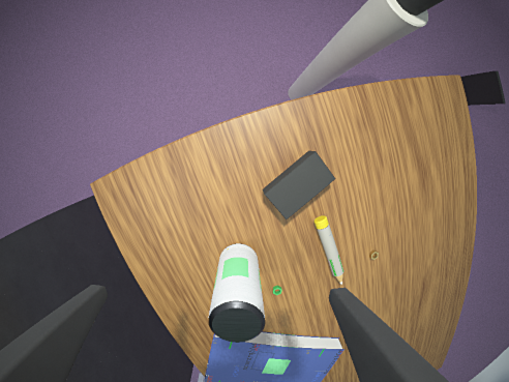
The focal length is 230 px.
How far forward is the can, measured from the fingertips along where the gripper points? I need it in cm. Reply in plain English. The can lies ahead of the gripper tips, along the gripper axis, by 10.1 centimeters.
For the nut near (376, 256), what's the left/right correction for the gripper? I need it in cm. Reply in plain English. Measured left/right from the fingertips, the nut near (376, 256) sits 22.2 centimeters to the right.
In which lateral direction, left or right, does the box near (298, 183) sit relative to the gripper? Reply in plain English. For alignment with the box, the direction of travel is right.
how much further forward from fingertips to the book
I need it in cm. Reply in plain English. Counting only the direction the gripper points, the book is ahead of the jaw tips by 19.1 centimeters.
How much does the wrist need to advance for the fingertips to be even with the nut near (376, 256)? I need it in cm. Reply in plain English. The along-axis distance from the fingertips to the nut near (376, 256) works out to 21.5 centimeters.
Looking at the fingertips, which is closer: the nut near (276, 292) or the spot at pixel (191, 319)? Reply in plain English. Between the spot at pixel (191, 319) and the nut near (276, 292), the end-of-arm tool is nearest to the nut near (276, 292).
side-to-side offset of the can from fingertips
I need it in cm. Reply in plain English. The horizontal offset in the image from the tool tip to the can is 0.8 centimeters to the right.
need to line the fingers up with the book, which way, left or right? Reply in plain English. Relative to the gripper, the book is on the right.
